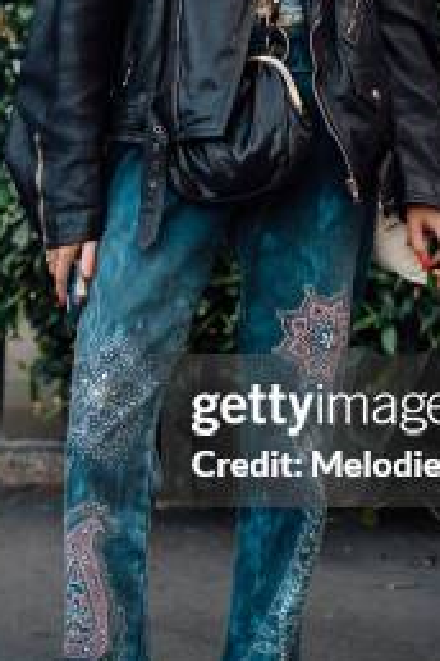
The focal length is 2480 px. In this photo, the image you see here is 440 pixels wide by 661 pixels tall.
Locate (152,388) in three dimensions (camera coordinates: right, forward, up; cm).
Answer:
(-11, 393, -9)

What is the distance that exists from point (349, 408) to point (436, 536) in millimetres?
454

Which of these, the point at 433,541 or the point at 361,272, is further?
the point at 433,541

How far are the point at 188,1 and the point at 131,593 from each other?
3.07ft

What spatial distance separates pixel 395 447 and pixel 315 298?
202 cm

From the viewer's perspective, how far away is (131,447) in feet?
12.9

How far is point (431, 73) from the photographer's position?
4033mm

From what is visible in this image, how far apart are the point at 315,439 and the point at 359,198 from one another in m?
0.39

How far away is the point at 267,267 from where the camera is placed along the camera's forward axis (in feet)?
13.1

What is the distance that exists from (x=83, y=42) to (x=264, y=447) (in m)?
0.71

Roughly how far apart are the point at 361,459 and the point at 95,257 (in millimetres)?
1944

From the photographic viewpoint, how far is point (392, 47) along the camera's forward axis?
4.00 meters

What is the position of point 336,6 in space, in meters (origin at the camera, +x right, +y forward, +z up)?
(0.18, 3.86, 0.51)

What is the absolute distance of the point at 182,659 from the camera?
5009 mm

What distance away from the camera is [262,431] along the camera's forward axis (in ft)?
13.1

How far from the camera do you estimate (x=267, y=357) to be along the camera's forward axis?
4.00 meters

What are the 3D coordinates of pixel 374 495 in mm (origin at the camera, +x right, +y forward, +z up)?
(362, 5835, -385)

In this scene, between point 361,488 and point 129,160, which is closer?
point 129,160

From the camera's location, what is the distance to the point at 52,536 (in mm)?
5824

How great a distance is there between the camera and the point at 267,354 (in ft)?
13.1
